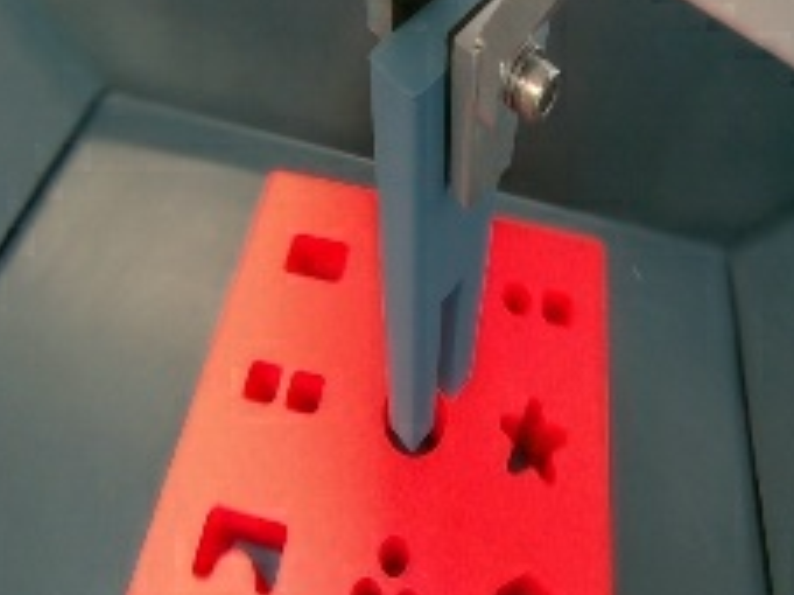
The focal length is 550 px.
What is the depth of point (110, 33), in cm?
44.4
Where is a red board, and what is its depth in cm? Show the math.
Position in the image: (470, 568)
Endpoints: (189, 418), (610, 510)
Size in pixels = √((610 - 189)² + (510 - 418)²) = 431 px
True size ≈ 22.7 cm
Distance from the camera = focal length × true size / size in pixels = 550 × 22.7 / 431 = 29.0 cm
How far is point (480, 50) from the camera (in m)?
0.119
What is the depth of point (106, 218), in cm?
41.3
